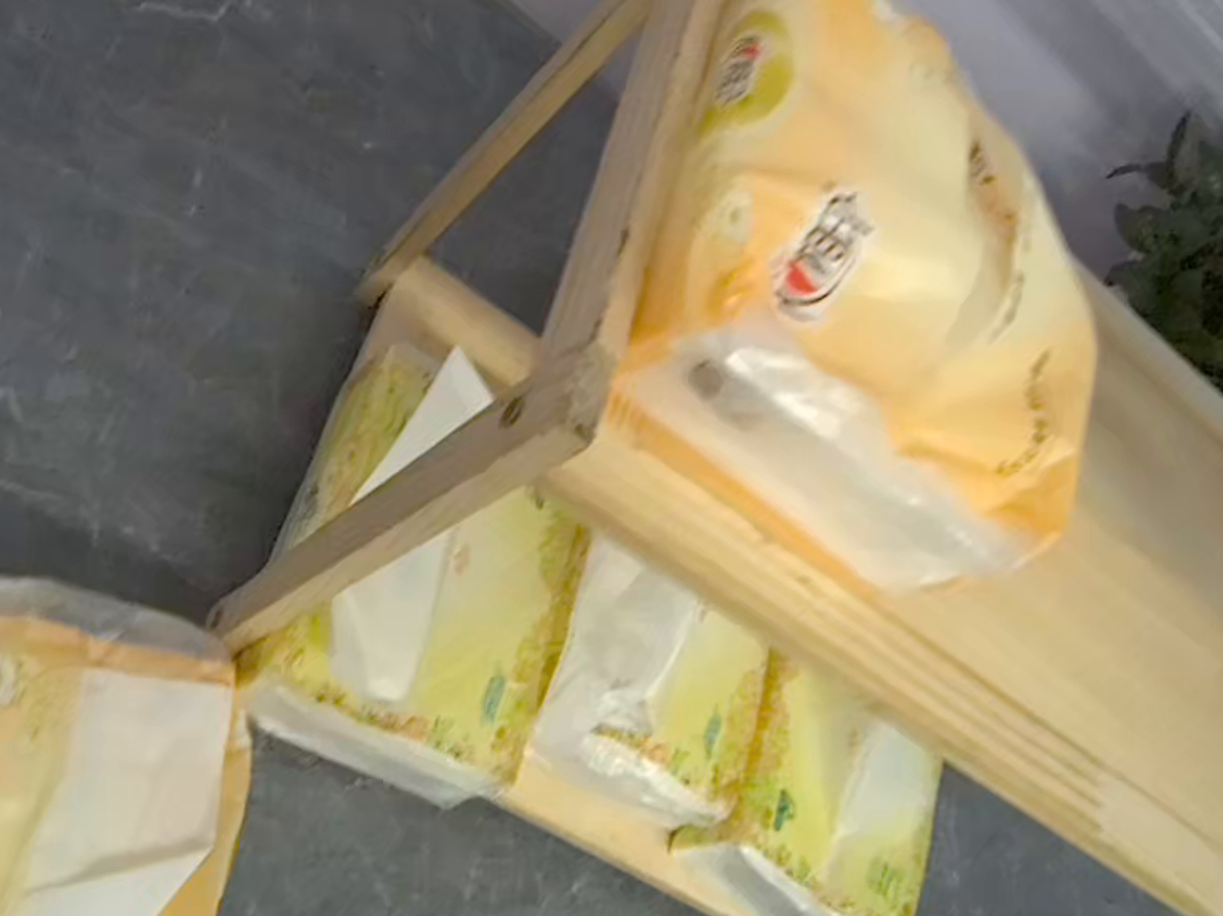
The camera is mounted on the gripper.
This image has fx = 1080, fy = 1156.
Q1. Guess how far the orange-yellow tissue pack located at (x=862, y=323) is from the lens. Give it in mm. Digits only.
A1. 216

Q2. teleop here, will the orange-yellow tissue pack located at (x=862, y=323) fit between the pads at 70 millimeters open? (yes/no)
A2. No.

